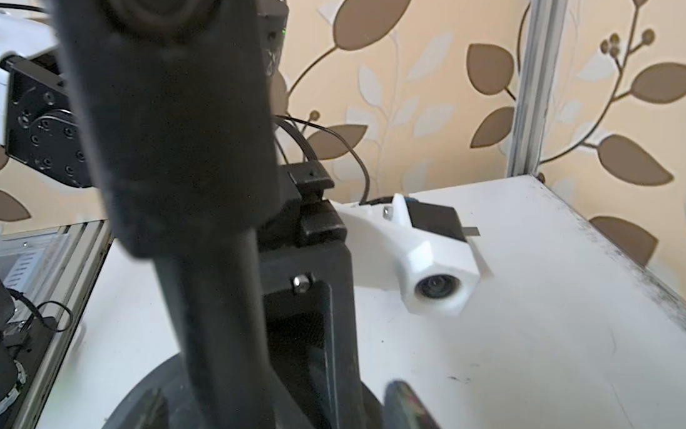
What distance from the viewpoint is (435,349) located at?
1.605 feet

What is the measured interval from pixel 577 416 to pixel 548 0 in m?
0.502

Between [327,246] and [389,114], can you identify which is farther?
[389,114]

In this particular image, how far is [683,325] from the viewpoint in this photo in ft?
1.681

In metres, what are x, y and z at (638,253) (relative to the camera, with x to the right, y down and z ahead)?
(0.357, 0.040, 0.603)

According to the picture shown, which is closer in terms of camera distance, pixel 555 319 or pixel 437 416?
pixel 437 416

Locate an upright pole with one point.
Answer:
(219,324)

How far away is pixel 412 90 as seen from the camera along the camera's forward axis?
684 millimetres

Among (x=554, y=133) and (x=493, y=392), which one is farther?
(x=554, y=133)

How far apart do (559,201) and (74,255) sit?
0.754 meters

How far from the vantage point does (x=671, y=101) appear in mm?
521

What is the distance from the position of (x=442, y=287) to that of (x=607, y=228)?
0.518 meters

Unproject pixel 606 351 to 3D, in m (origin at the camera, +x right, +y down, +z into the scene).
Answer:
(0.255, 0.124, 0.489)

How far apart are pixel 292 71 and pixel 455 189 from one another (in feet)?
1.064

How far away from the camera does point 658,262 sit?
1.903 ft

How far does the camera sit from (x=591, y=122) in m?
0.635

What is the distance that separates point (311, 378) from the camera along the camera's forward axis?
0.155 meters

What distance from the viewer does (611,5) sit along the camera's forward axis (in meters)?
0.570
